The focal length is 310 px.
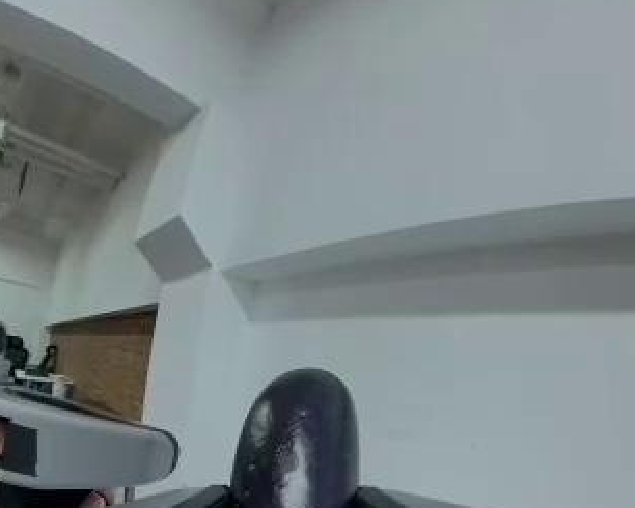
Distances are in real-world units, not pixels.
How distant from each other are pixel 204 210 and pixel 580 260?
42.62 inches

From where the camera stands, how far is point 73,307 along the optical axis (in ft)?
9.758

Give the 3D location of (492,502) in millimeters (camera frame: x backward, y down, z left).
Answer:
(-466, 484, -378)

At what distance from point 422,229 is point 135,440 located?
25.89 inches

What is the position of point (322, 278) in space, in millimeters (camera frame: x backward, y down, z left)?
(-982, 76, -17)

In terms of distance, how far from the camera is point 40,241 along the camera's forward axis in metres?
5.065

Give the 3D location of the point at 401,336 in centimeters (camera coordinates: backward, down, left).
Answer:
(-75.2, 20.1, -21.3)

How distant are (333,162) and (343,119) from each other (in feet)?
0.526

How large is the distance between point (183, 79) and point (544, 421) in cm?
163.1

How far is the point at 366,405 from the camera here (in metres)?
0.732

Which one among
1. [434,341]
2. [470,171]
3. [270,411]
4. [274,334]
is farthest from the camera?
[274,334]

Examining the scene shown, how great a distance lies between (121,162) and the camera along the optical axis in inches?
125.07

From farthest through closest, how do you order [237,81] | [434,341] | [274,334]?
[237,81] > [274,334] > [434,341]

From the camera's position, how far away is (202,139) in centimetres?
114.7

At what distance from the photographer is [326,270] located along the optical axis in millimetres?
980

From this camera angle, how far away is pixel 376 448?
666 millimetres

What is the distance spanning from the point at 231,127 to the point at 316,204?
0.647 metres

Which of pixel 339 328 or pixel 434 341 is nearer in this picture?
pixel 434 341

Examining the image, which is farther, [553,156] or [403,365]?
[403,365]

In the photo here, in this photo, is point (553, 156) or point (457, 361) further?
point (457, 361)

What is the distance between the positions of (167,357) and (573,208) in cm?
129.2

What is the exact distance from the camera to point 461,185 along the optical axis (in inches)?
25.06

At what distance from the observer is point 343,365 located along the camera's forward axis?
0.818 metres
